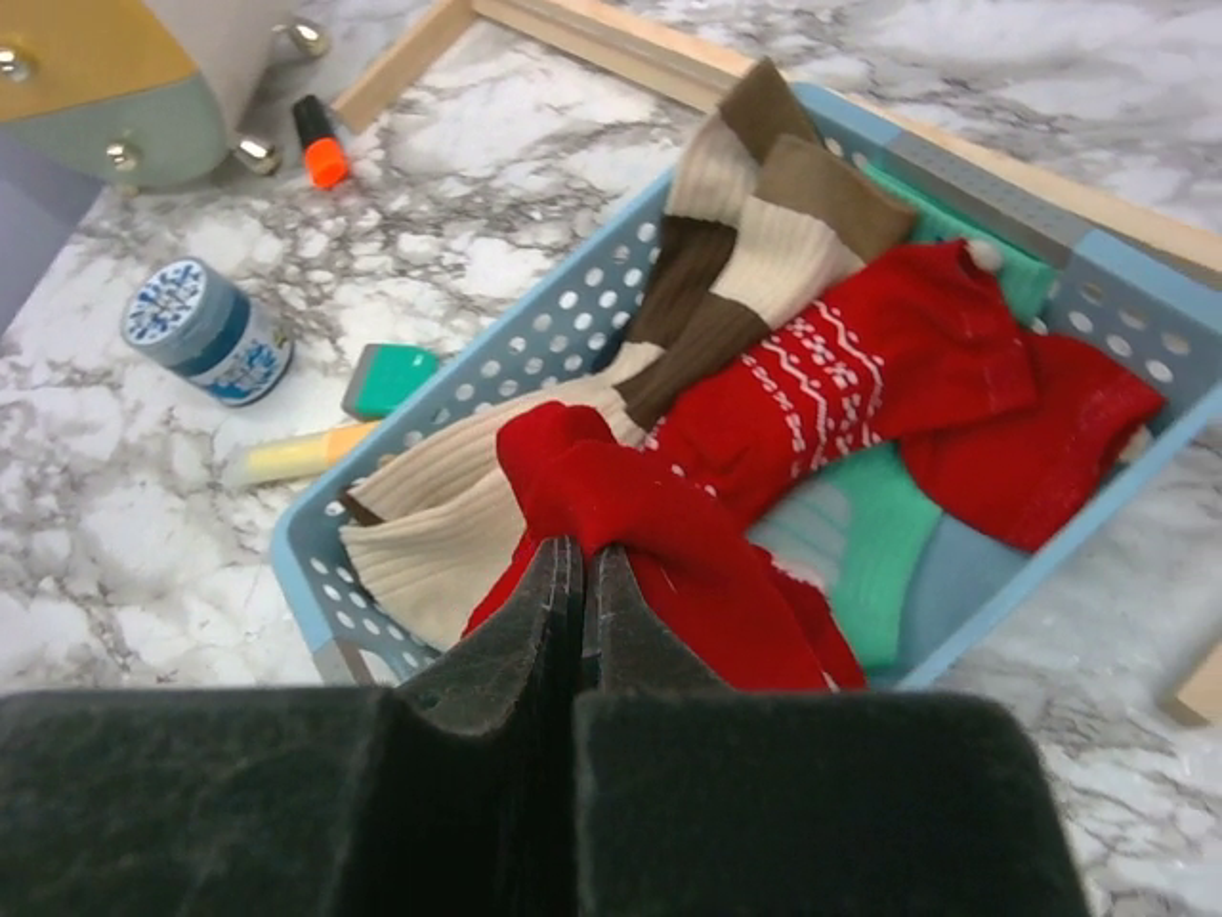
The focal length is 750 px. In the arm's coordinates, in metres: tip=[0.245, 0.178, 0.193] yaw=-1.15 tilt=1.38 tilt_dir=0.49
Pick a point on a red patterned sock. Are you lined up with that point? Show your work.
Red patterned sock: pixel (909, 348)
Spot straight below the gripper: (755, 713)
Error right in the image ≈ 0.080 m
Error up in the image ≈ 0.115 m
Image right, in the arm's axes = (cos(yaw), sin(yaw)) = (cos(-1.15), sin(-1.15)) = (0.408, -0.913)
Image up, in the arm's axes = (-sin(yaw), cos(yaw)) = (0.913, 0.408)
Move = error right * image right + error up * image up = 0.080 * (0.408, -0.913) + 0.115 * (0.913, 0.408) = (0.138, -0.026) m
Goal = tip + move = (0.245, 0.178) + (0.138, -0.026) = (0.383, 0.152) m
Distance to move = sqrt(0.138^2 + (-0.026)^2) = 0.140 m
Lined up (within 0.02 m)? 0.140 >= 0.02, so no
